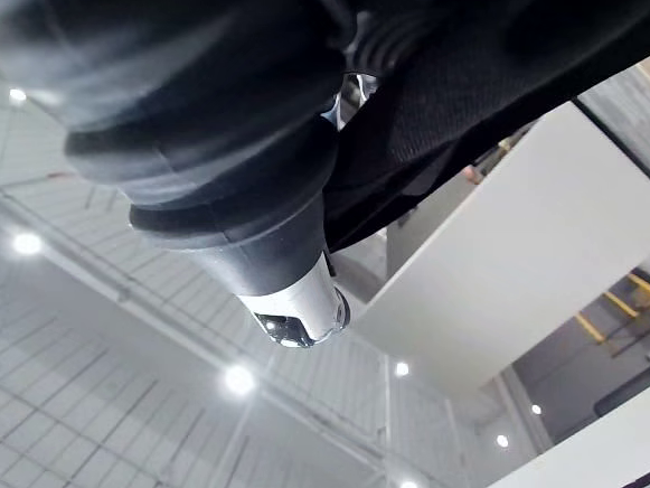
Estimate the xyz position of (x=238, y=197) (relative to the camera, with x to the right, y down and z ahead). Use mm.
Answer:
(-15, -8, 58)

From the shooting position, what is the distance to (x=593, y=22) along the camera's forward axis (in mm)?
47

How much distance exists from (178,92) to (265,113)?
0.012 metres

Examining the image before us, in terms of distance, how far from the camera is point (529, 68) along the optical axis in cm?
5.0

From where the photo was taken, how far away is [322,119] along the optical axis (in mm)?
67

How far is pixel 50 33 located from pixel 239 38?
2.0 cm

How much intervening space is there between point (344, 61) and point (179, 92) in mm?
23

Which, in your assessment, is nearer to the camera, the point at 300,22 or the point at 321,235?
the point at 300,22

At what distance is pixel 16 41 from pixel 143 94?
0.014m

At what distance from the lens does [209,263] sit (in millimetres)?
68

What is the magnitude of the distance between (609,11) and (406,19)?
0.028m

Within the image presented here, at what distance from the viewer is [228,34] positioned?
0.042 meters

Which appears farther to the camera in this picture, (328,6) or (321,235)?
(321,235)

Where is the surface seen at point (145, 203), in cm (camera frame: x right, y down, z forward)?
(-3.1, -0.7, 5.8)

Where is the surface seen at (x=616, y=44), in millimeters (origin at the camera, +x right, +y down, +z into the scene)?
(45, -31, 53)

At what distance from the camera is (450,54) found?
0.050 meters

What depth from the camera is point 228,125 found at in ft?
0.162

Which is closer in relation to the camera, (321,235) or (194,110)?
(194,110)

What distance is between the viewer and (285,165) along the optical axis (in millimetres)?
61

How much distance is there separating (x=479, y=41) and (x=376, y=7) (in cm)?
1.5

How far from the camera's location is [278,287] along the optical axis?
7.9 centimetres
